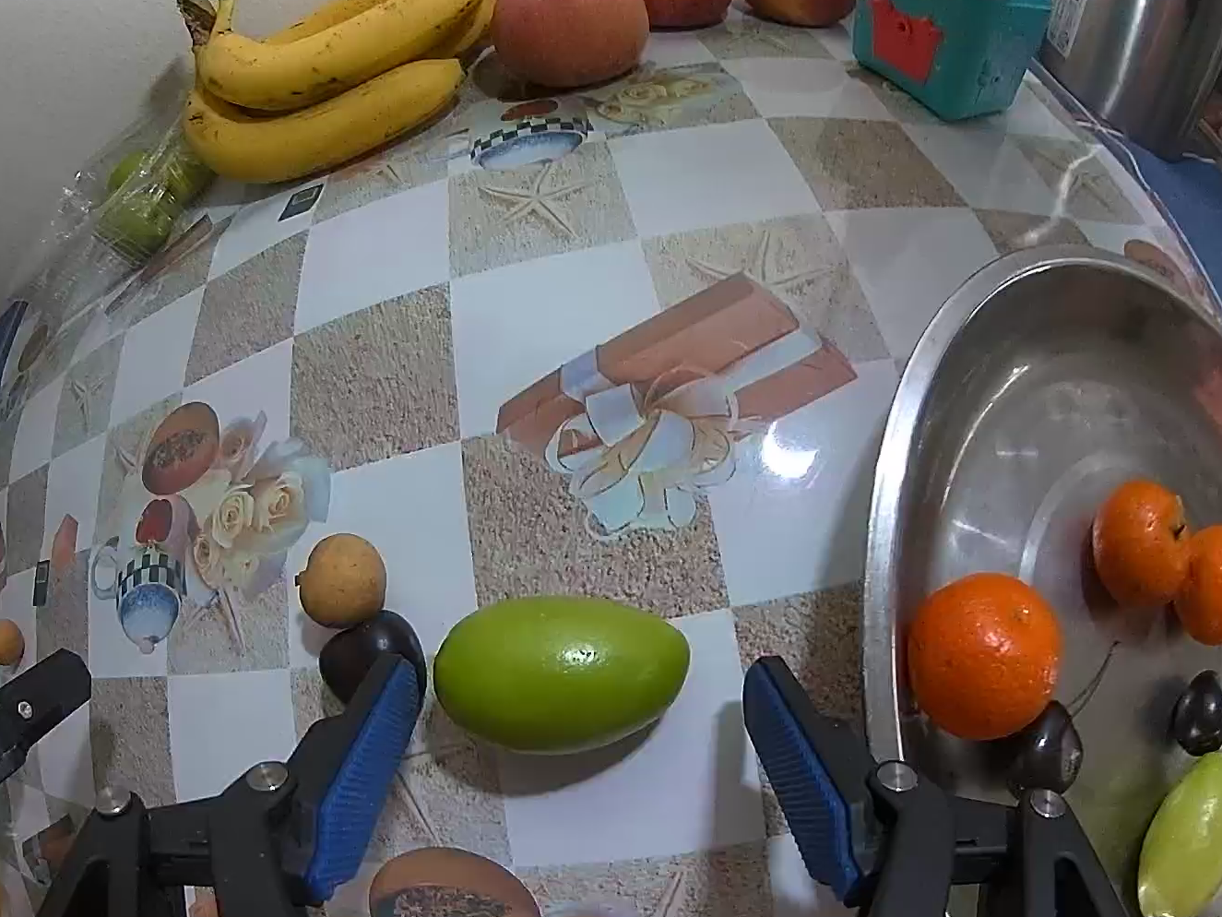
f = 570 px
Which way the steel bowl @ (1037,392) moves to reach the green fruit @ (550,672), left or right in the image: left.
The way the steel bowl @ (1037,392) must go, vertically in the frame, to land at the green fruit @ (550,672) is down.
